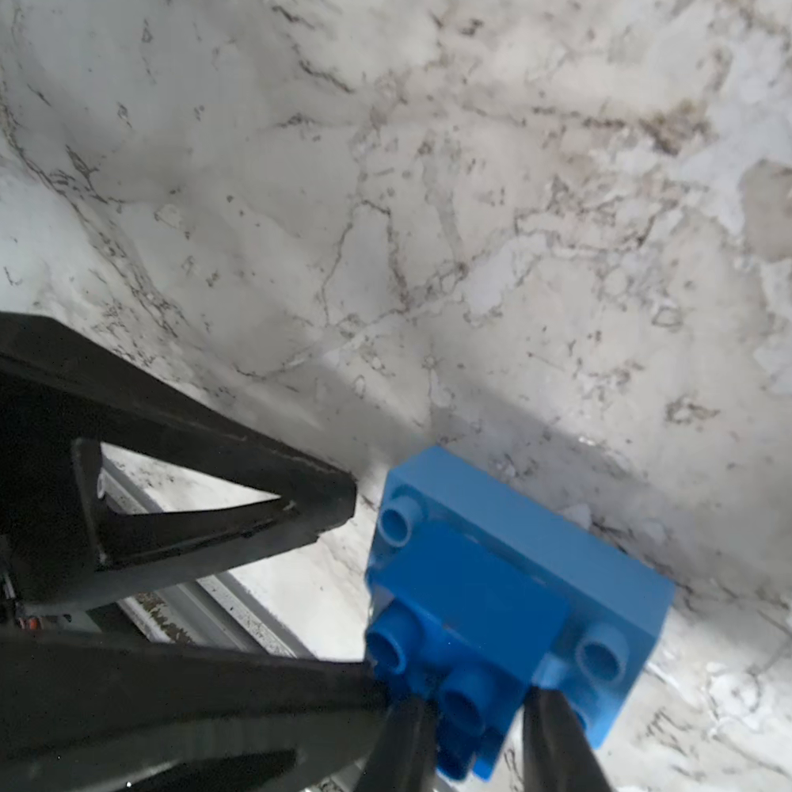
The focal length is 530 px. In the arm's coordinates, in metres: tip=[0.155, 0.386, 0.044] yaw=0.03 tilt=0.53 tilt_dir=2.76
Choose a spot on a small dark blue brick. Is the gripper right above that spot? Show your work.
Small dark blue brick: pixel (476, 601)
Spot straight below the gripper: (469, 727)
Error right in the picture ≈ -0.001 m
Error up in the picture ≈ 0.020 m
Picture right, in the arm's axes = (cos(yaw), sin(yaw)) = (cos(0.03), sin(0.03)) = (1.000, 0.030)
Picture up, in the arm's axes = (-sin(yaw), cos(yaw)) = (-0.030, 1.000)
Move = error right × picture right + error up × picture up = -0.001 × (1.000, 0.030) + 0.020 × (-0.030, 1.000) = (-0.002, 0.020) m
Target = tip + move = (0.155, 0.386) + (-0.002, 0.020) = (0.153, 0.406) m
Length of the move = √((-0.002)² + 0.020²) = 0.02010 m
Lined up (within 0.02 m)? 0.02010 ≥ 0.02, so no
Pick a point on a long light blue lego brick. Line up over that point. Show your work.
Long light blue lego brick: pixel (532, 545)
Spot straight below the gripper: (469, 727)
Error right in the picture ≈ 0.003 m
Error up in the picture ≈ 0.025 m
Picture right, in the arm's axes = (cos(yaw), sin(yaw)) = (cos(0.03), sin(0.03)) = (1.000, 0.030)
Picture up, in the arm's axes = (-sin(yaw), cos(yaw)) = (-0.030, 1.000)
Move = error right × picture right + error up × picture up = 0.003 × (1.000, 0.030) + 0.025 × (-0.030, 1.000) = (0.002, 0.025) m
Target = tip + move = (0.155, 0.386) + (0.002, 0.025) = (0.157, 0.411) m
Length of the move = √(0.002² + 0.025²) = 0.025 m
Lined up before the move (within 0.02 m)? 0.025 ≥ 0.02, so no
